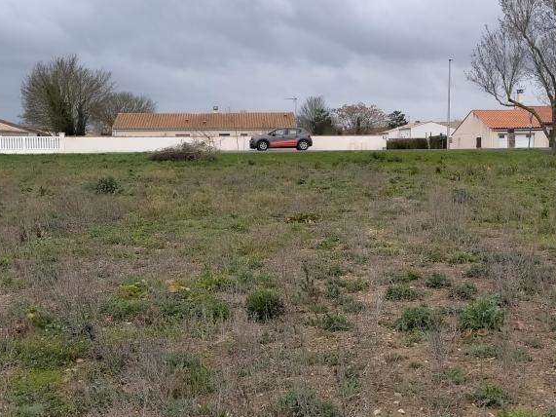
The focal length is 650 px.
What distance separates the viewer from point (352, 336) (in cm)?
566

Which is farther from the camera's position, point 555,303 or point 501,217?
point 501,217

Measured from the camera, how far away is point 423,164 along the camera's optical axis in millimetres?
23864

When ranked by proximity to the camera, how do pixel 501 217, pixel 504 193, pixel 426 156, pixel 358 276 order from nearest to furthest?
pixel 358 276, pixel 501 217, pixel 504 193, pixel 426 156

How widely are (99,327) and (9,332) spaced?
0.78 meters

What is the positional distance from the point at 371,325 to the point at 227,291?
6.00ft

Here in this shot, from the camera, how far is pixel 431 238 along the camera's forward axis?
9912mm

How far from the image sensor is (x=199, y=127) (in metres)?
64.4

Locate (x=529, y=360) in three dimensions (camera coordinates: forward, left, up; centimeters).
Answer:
(501, -194, -117)

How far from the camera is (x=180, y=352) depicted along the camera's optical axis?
16.8 ft

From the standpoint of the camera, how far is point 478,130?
67.4 m

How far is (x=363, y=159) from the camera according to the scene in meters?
27.0

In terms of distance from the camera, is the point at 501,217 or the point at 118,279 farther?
the point at 501,217

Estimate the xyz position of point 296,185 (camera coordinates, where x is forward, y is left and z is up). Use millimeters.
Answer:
(17868, -501, 609)

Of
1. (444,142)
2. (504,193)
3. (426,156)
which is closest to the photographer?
(504,193)

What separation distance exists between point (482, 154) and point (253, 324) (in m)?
26.5

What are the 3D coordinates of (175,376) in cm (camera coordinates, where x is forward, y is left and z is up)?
(464, 73, -121)

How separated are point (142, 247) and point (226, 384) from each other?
567 cm

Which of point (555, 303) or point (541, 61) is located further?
point (541, 61)

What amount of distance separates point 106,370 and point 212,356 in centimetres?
83

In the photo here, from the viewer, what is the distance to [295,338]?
5514mm

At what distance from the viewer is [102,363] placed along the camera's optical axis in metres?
5.09

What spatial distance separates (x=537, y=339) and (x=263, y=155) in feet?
83.6
